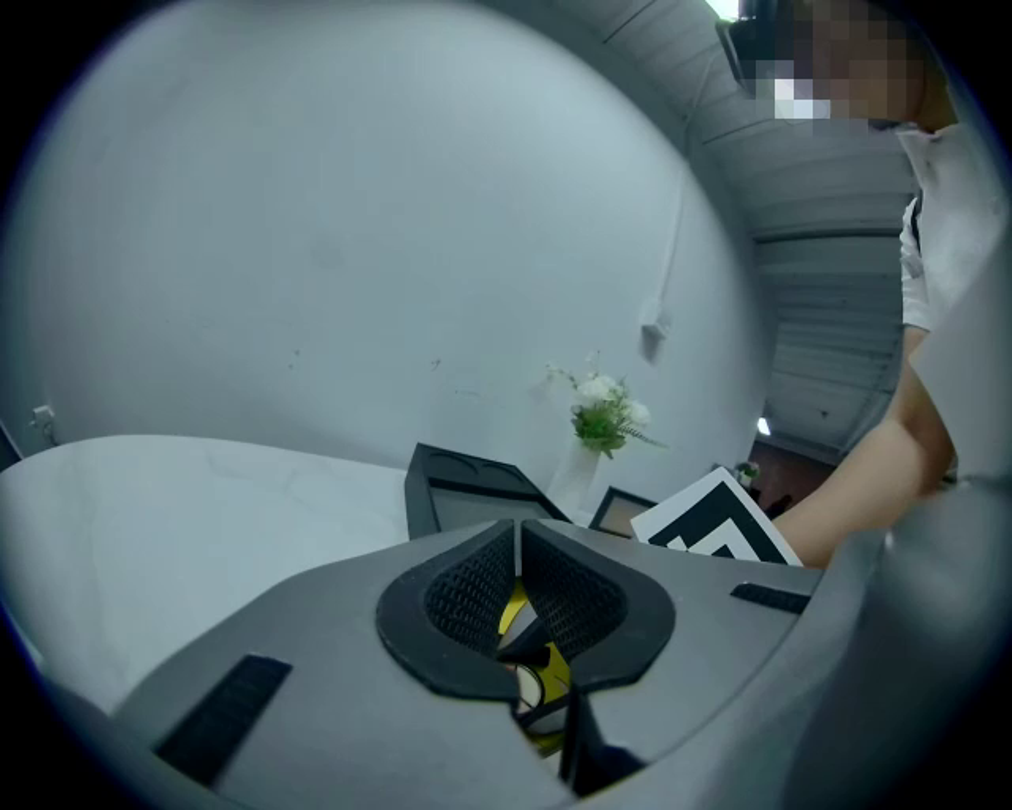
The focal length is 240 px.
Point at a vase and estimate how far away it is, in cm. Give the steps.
Location: (577, 465)
Edge pixels: (555, 469), (590, 484)
Apparent span = sqrt((590 - 555)^2 + (484 - 469)^2) = 38 px
Actual span ≈ 7.5 cm
Distance = focal length * actual span / apparent span = 240 * 7.5 / 38 = 47.4 cm
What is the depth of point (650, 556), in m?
0.07
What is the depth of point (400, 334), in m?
0.40
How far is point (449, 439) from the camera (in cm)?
46.8
